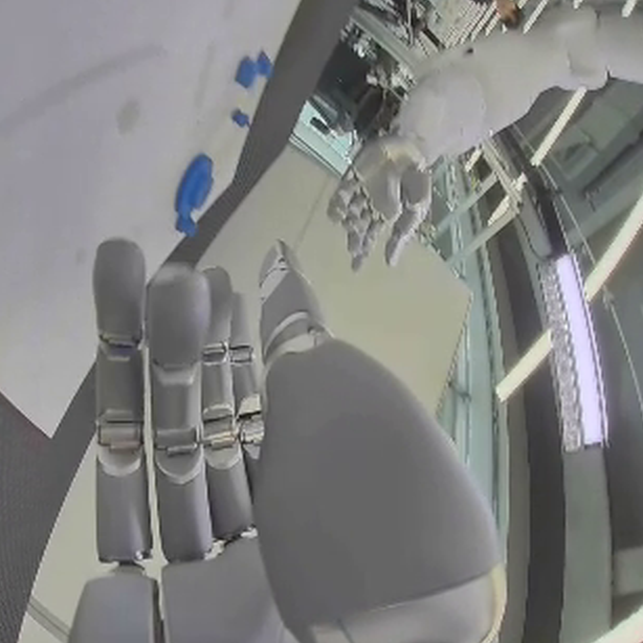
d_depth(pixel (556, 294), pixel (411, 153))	26.6 cm
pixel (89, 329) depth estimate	20.1 cm
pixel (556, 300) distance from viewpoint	55.5 cm
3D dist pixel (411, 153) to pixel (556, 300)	55.0 cm
